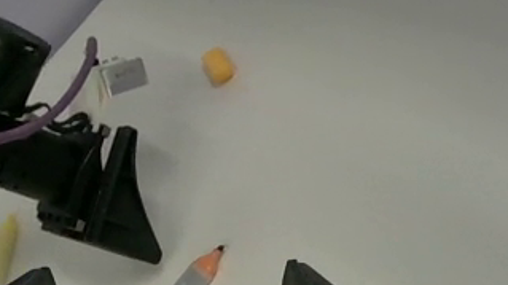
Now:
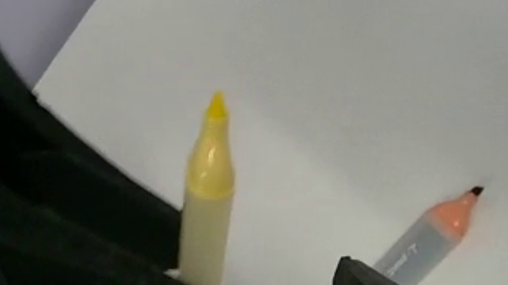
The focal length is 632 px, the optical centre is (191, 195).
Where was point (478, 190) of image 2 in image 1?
[221, 247]
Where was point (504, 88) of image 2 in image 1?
[237, 190]
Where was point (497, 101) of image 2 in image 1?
[233, 198]
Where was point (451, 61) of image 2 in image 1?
[209, 177]
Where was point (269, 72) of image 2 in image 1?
hidden
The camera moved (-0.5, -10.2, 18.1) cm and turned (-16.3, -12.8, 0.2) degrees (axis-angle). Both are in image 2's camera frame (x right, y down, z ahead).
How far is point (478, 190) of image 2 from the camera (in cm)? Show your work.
In image 1: (221, 247)
Lens distortion: small
With the camera's turn undone = (221, 247) rotated by (16.3, 12.8, -0.2) degrees = (369, 63)
Parallax in y = 63 - 190 = -127 px
Pixels from centre = 63 - 195 = -132 px
Depth = (focal length * move down - pixels from centre * move ahead) / parallax = (632 * (-10.2) - (-132) * 18.1) / (-127) = (-6446.4 - (-2389.2)) / (-127) = -4057.2 / (-127) = 31.9 cm
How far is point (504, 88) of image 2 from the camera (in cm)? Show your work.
In image 1: (237, 190)
Lens distortion: small
With the camera's turn undone = (237, 190) rotated by (16.3, 12.8, -0.2) degrees = (390, -1)
Parallax in x = 390 - 504 = -114 px
Pixels from centre = 390 - 191 = 199 px
Depth = (focal length * move right - pixels from centre * move ahead) / parallax = (632 * (-0.5) - 199 * 18.1) / (-114) = (-316 - 3601.9) / (-114) = -3917.9 / (-114) = 34.4 cm
